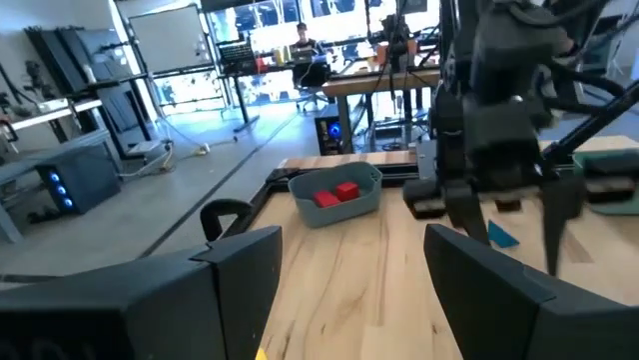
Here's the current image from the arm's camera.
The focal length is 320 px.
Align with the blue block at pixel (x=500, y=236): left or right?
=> right
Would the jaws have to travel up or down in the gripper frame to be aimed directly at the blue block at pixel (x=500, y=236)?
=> down
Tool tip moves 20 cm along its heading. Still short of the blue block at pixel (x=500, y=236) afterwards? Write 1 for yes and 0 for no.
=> 1
